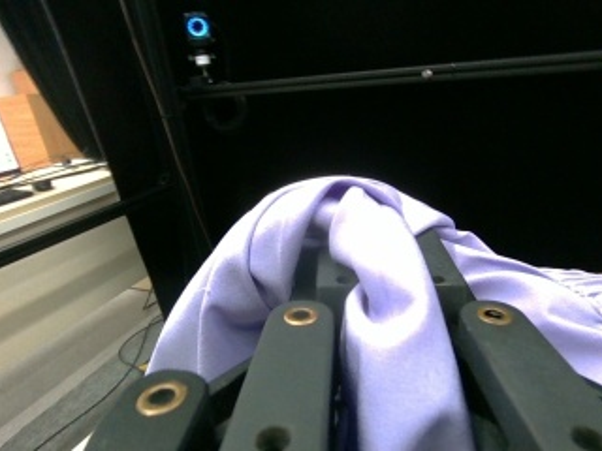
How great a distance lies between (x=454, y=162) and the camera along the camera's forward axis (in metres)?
1.155

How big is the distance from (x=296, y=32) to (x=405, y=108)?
1.318 feet

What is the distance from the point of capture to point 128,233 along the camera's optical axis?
1726 mm

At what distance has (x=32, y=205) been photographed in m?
1.405

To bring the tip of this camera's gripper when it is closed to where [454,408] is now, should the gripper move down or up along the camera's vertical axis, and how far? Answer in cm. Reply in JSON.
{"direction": "down", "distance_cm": 2.2}

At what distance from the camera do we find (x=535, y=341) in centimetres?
6.4

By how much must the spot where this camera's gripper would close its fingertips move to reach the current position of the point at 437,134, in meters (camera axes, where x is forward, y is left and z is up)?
(1.036, -0.376, 0.270)

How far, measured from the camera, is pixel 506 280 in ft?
0.329

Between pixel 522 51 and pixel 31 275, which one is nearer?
pixel 522 51

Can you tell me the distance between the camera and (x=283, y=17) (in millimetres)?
1224

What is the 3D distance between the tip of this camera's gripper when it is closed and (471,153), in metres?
1.137

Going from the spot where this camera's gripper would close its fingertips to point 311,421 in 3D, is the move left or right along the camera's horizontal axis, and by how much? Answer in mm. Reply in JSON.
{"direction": "left", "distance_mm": 18}

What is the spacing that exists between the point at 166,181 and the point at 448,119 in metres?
0.945

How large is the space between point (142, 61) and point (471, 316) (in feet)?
4.647

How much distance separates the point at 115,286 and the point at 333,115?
1114mm

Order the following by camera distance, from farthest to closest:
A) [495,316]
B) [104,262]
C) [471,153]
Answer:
[104,262] > [471,153] > [495,316]

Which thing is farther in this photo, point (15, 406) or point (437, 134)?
point (15, 406)

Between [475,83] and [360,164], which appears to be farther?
[360,164]

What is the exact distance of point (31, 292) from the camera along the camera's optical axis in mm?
1414

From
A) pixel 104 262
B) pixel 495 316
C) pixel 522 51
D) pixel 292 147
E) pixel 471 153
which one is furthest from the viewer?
pixel 104 262

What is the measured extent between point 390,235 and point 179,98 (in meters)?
1.439

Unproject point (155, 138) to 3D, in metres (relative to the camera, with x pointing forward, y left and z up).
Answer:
(1.383, 0.477, 0.289)

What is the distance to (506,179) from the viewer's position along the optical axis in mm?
1109

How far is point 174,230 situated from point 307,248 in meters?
1.445

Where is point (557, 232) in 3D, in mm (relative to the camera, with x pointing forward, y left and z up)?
(1102, -733, -19)

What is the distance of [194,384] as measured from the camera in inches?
2.50

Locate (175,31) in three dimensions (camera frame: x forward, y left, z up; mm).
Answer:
(1326, 395, 622)
